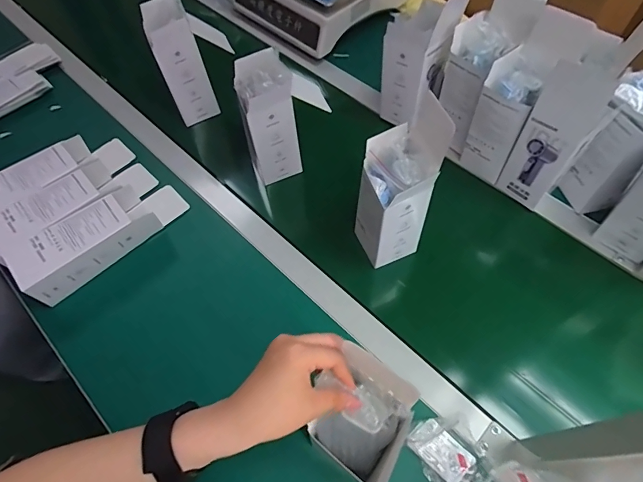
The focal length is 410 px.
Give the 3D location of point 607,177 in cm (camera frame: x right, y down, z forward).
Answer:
(39.8, -8.8, 57.2)

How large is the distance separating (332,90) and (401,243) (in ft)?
1.644

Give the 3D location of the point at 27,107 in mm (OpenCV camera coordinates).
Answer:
(-579, -263, 809)

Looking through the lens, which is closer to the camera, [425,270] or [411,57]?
[411,57]

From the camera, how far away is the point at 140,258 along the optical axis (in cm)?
63.9

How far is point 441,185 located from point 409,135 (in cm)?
28.6

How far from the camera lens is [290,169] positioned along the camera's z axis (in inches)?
27.16

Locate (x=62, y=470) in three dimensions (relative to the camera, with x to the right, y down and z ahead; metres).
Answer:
(-0.199, 0.176, 0.316)

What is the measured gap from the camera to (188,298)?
652mm

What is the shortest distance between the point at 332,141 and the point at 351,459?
0.791 metres

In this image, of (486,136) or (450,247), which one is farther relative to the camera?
(450,247)

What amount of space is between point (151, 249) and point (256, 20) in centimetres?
57.8

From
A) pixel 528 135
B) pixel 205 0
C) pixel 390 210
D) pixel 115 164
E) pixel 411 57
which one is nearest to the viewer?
pixel 390 210

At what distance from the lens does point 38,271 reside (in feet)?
1.808

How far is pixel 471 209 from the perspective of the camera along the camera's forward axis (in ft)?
2.541

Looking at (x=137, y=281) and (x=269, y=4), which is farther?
(x=269, y=4)

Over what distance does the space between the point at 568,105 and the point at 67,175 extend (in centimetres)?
70.6

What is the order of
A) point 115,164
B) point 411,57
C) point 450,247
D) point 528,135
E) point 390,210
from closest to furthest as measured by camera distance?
point 390,210, point 528,135, point 411,57, point 115,164, point 450,247

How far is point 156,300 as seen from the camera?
2.061 feet

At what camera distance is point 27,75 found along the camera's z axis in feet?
2.693

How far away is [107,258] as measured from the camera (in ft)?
1.970

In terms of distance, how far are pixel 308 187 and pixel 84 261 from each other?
0.608 meters

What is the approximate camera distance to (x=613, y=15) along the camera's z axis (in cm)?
74.6
